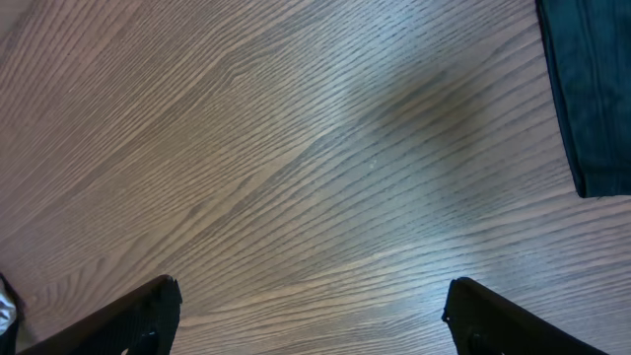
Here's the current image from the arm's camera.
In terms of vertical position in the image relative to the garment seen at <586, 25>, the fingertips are further down.
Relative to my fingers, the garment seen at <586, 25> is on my right.
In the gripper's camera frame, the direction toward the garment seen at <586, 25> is up.
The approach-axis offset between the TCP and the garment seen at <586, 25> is 14.7 centimetres.
